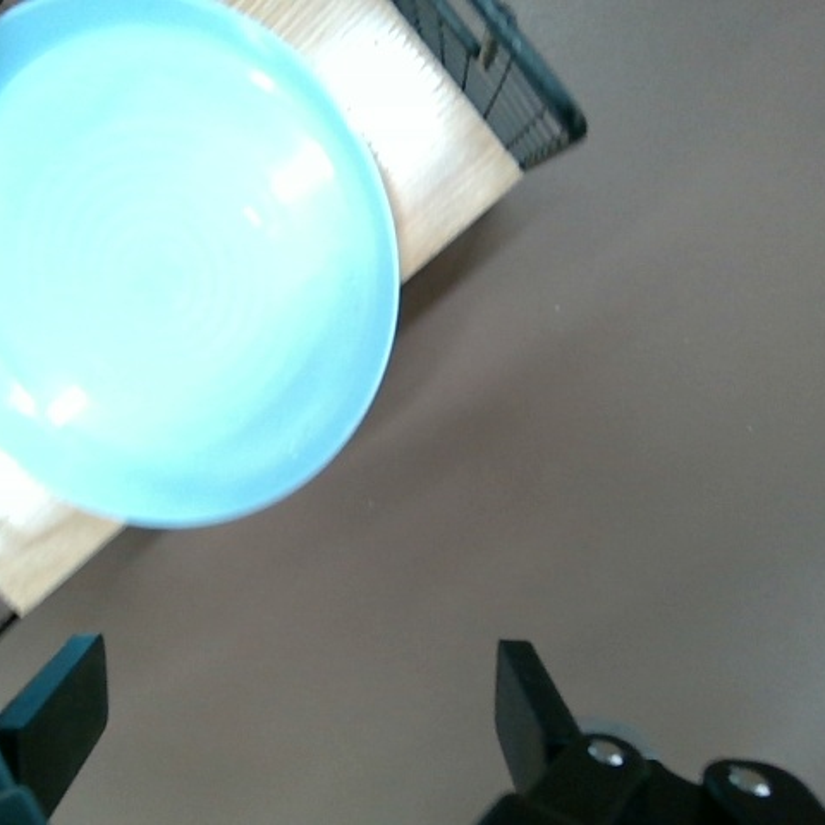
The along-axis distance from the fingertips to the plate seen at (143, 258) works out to 99 mm.
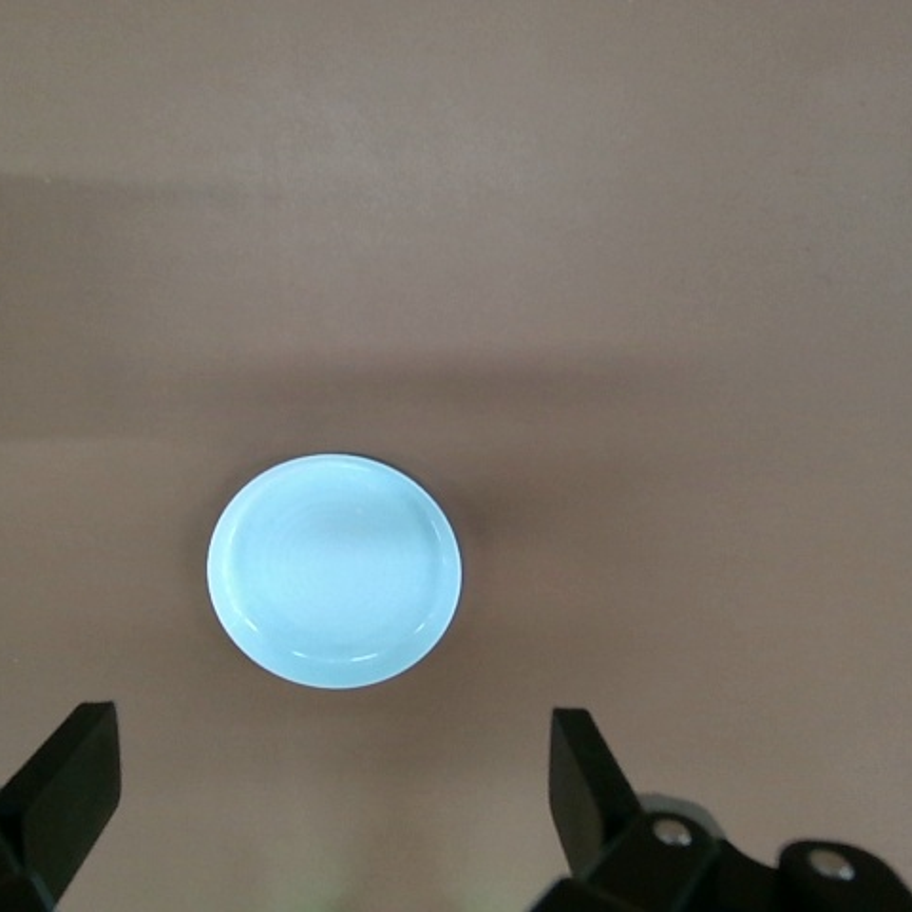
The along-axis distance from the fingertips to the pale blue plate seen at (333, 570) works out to 389 mm.
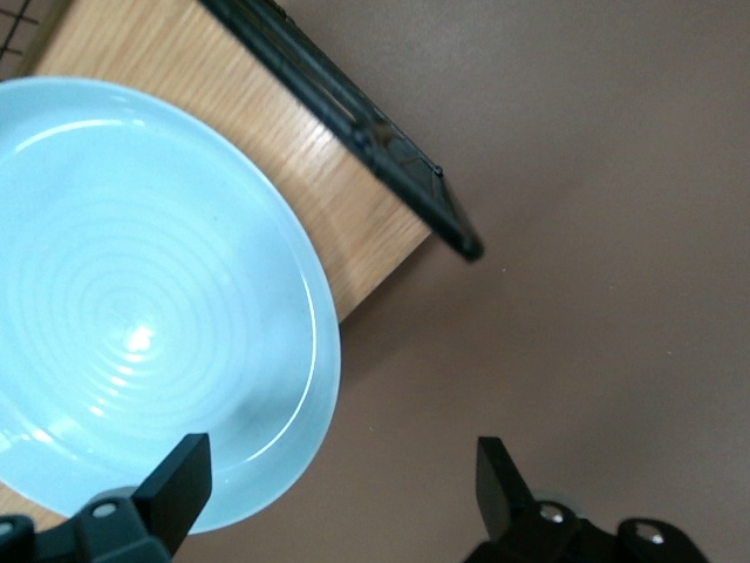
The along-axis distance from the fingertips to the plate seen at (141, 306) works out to 31 mm.
